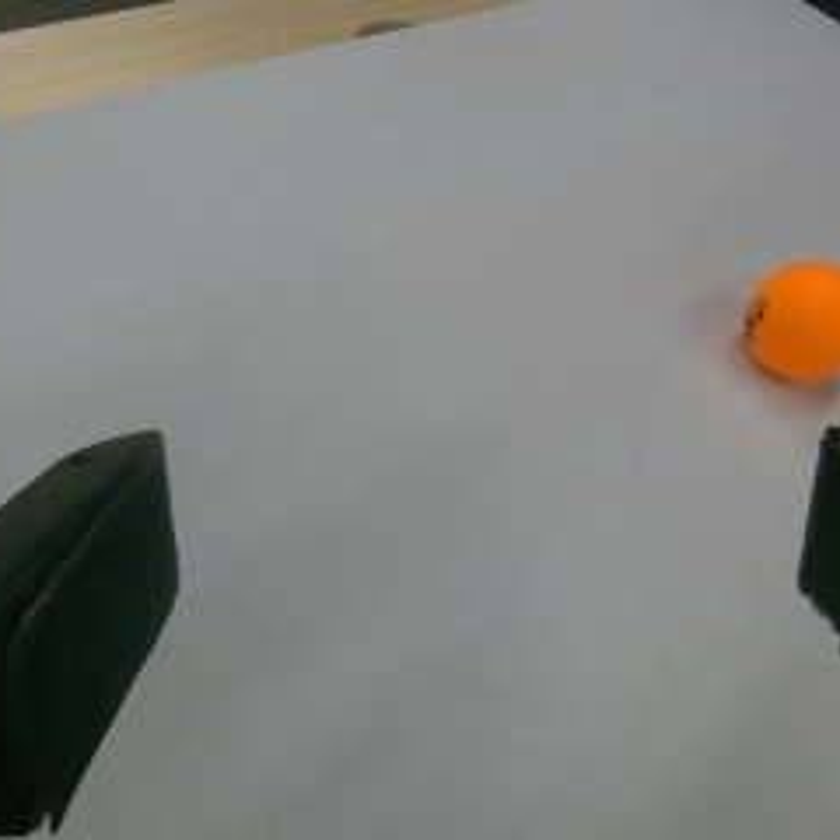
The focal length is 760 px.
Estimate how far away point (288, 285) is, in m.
0.26
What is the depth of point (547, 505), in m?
0.22
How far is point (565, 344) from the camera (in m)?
0.26
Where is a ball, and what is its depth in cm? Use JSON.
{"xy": [806, 316], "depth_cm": 24.5}
